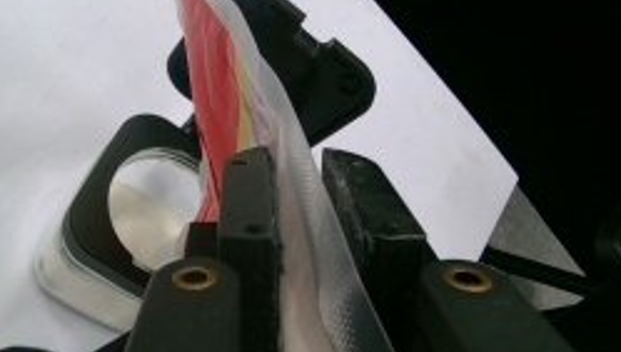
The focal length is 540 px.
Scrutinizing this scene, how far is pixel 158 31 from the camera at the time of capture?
1.169 ft

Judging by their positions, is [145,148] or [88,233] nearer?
[88,233]

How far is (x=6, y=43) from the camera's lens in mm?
290

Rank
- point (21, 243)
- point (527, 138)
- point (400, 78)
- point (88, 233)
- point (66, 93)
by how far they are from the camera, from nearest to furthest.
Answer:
1. point (88, 233)
2. point (21, 243)
3. point (66, 93)
4. point (400, 78)
5. point (527, 138)

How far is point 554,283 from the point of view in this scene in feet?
4.852

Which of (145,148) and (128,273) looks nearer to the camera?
(128,273)

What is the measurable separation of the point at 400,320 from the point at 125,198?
24.4 cm

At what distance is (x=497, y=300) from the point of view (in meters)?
0.074

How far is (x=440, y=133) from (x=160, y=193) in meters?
0.274

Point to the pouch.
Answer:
(300,225)

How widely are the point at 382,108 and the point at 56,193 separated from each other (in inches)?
10.91

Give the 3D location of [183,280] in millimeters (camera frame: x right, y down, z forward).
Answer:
(-18, 15, 75)

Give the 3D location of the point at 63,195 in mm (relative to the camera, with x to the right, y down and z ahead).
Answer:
(-133, 11, 278)

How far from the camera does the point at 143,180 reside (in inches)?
12.25

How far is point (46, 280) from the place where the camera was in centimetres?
24.3

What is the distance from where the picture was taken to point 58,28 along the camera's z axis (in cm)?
31.2

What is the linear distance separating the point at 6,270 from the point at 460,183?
1.200ft

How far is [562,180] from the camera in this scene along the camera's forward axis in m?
1.093
